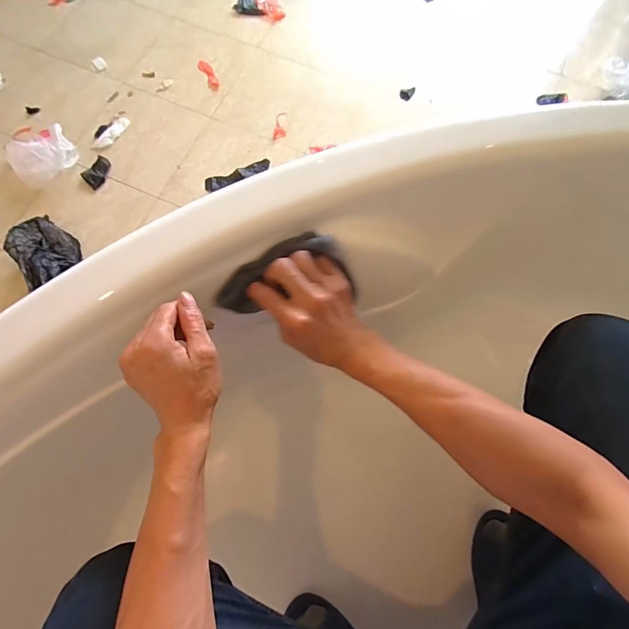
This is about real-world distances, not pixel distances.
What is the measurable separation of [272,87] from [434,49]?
0.51 meters

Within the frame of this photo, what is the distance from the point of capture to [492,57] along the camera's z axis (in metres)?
1.20

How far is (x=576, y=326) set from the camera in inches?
18.08

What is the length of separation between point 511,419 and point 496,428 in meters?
0.01

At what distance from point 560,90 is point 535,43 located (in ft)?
0.59

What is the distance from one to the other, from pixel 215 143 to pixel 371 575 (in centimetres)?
107.2

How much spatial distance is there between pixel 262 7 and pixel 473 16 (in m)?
0.66

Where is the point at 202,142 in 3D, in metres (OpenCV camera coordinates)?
(-0.309, -0.477, 1.061)

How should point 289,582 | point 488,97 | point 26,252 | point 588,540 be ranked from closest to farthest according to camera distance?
point 588,540 < point 289,582 < point 26,252 < point 488,97

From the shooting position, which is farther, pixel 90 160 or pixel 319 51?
pixel 319 51

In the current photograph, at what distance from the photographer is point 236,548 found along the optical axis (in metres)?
0.63

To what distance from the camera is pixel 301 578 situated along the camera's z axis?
2.063 feet

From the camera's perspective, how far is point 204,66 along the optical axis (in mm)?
1142

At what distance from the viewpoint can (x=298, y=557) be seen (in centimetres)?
64.2

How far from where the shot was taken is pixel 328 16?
4.017ft

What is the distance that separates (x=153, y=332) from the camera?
32.6cm

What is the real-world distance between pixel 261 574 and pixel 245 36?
1427mm

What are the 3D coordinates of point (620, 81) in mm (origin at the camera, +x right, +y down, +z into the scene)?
(897, -682, 1120)

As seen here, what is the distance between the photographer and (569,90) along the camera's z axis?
1170 millimetres

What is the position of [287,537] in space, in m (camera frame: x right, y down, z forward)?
(-0.046, 0.380, 0.653)

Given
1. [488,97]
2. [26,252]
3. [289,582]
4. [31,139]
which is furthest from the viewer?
[488,97]

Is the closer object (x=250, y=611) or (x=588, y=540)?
(x=588, y=540)

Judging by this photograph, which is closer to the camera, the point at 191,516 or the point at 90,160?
the point at 191,516
